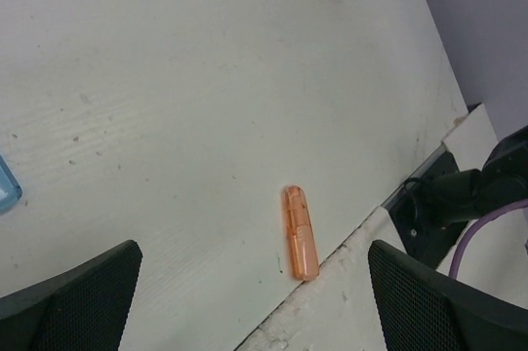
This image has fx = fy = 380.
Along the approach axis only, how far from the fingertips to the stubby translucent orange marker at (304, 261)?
104 mm

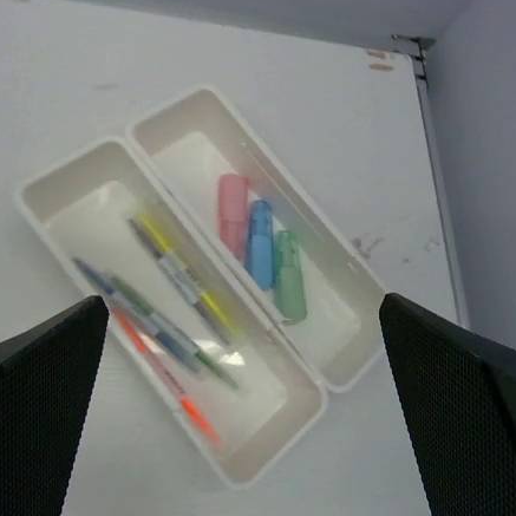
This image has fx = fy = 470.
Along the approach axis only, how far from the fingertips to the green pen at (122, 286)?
137 mm

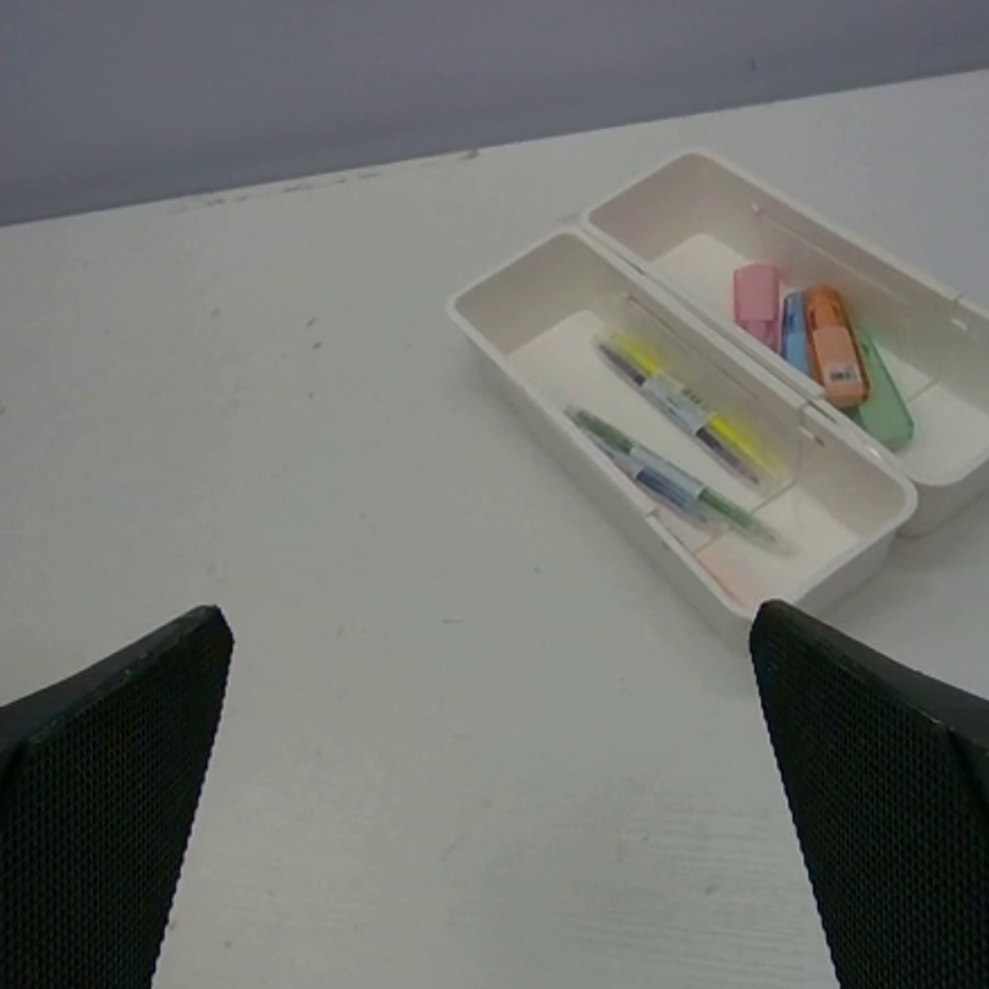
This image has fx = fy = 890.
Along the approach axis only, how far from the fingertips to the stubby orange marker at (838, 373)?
261 mm

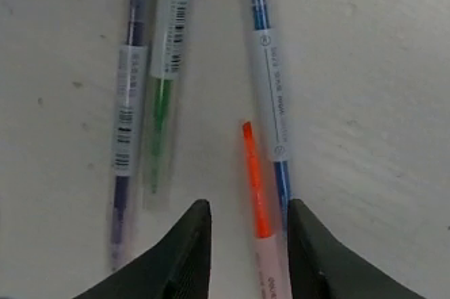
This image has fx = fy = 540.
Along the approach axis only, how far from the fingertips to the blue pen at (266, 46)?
62 mm

